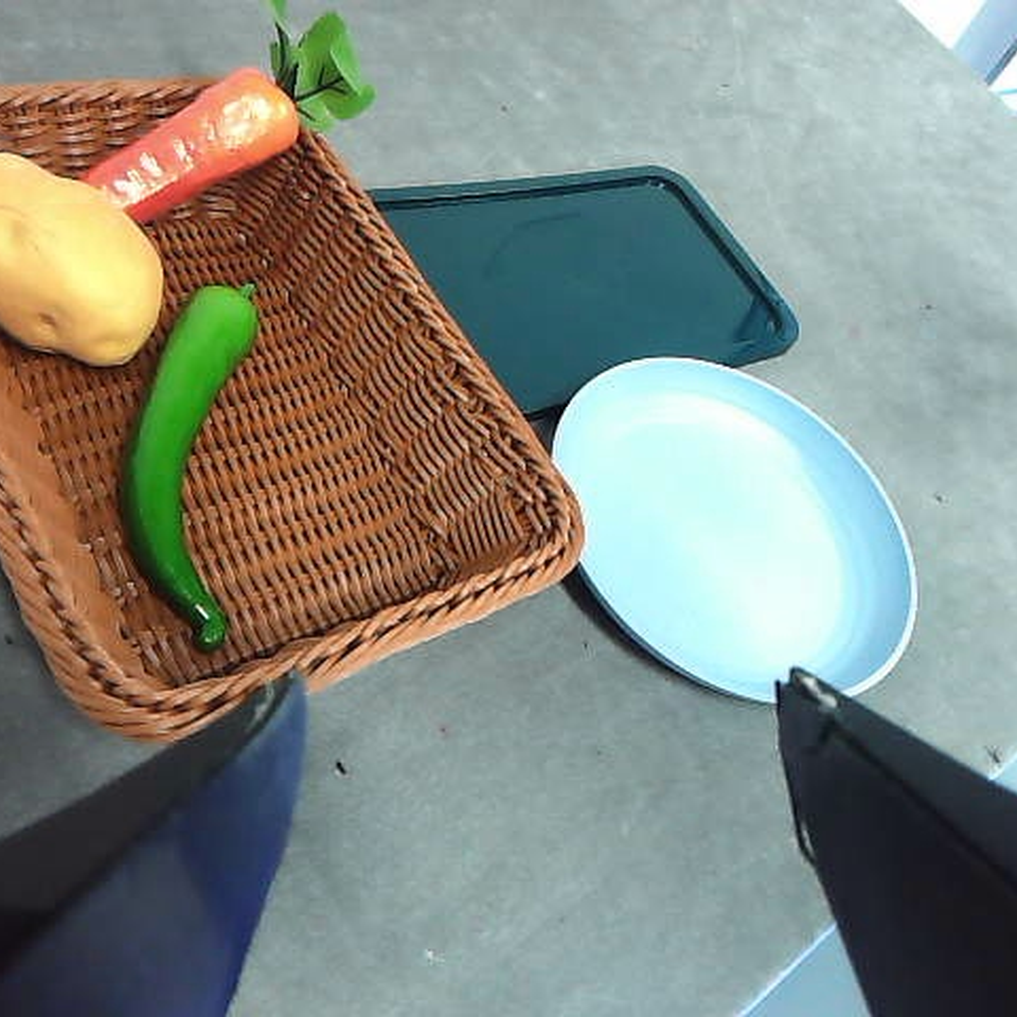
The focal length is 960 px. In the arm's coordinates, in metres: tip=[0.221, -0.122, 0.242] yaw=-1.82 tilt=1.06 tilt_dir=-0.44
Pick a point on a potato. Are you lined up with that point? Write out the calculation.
Potato: pixel (41, 259)
Going straight down, the gripper lands: below the image
Gap right in the image ≈ -0.143 m
Gap up in the image ≈ 0.229 m
Image right, in the arm's axes = (cos(yaw), sin(yaw)) = (cos(-1.82), sin(-1.82)) = (-0.247, -0.969)
Image up, in the arm's axes = (-sin(yaw), cos(yaw)) = (0.969, -0.247)
Move = gap right × image right + gap up × image up = -0.143 × (-0.247, -0.969) + 0.229 × (0.969, -0.247) = (0.257, 0.082) m
New position = tip + move = (0.221, -0.122) + (0.257, 0.082) = (0.478, -0.040) m
Distance to move = √(0.257² + 0.082²) = 0.270 m
Lined up (within 0.02 m)? 0.270 ≥ 0.02, so no
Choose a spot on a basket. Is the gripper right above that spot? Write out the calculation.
Basket: pixel (384, 615)
Going straight down, the gripper lands: below the image
Gap right in the image ≈ -0.003 m
Gap up in the image ≈ 0.116 m
Image right, in the arm's axes = (cos(yaw), sin(yaw)) = (cos(-1.82), sin(-1.82)) = (-0.247, -0.969)
Image up, in the arm's axes = (-sin(yaw), cos(yaw)) = (0.969, -0.247)
Move = gap right × image right + gap up × image up = -0.003 × (-0.247, -0.969) + 0.116 × (0.969, -0.247) = (0.113, -0.026) m
New position = tip + move = (0.221, -0.122) + (0.113, -0.026) = (0.334, -0.148) m
Distance to move = √(0.113² + (-0.026)²) = 0.116 m
Lined up (within 0.02 m)? 0.116 ≥ 0.02, so no
